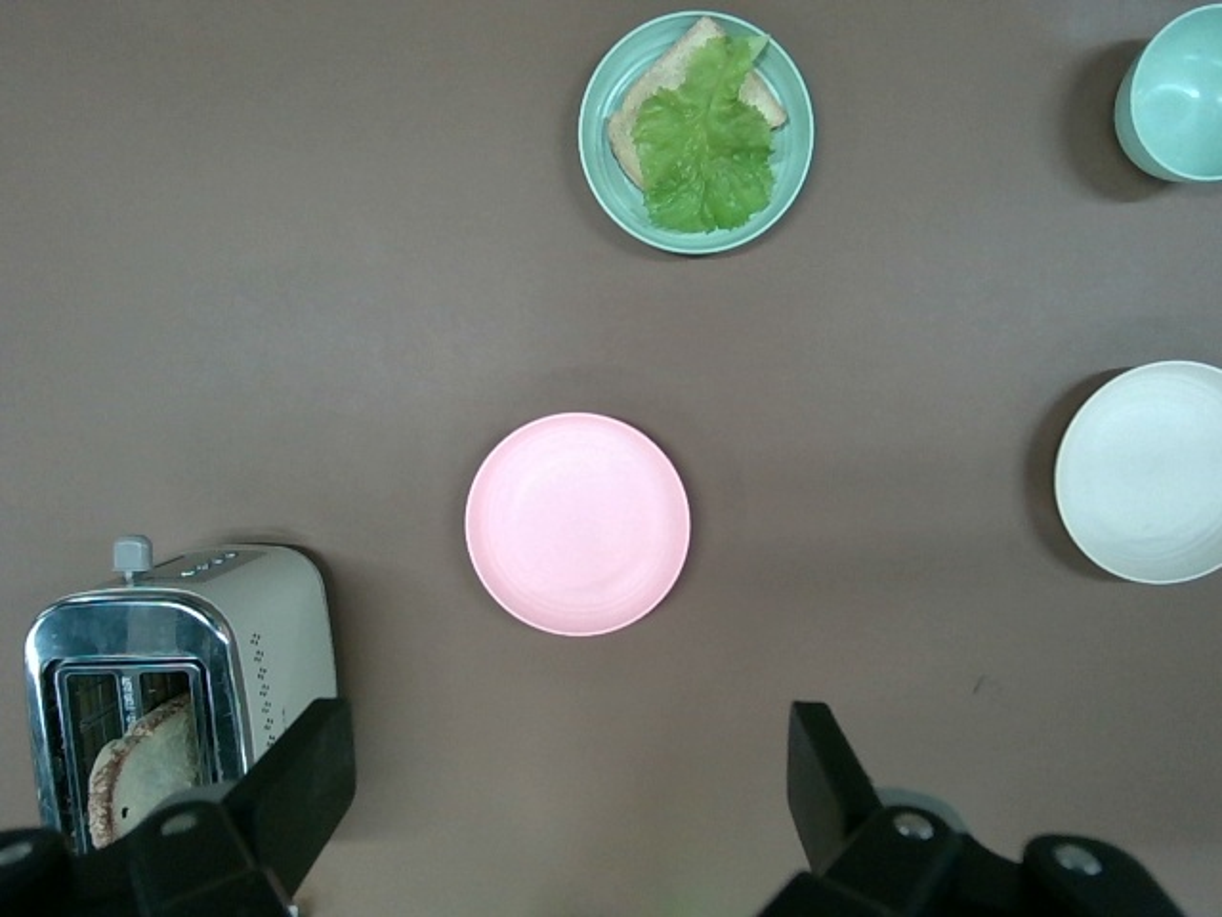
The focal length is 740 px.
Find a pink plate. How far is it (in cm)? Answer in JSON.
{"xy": [579, 520], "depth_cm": 66.5}
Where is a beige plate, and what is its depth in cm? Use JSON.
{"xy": [1144, 472], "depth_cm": 65.4}
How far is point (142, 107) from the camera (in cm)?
63.4
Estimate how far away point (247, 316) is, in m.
0.65
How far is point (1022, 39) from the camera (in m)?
0.63
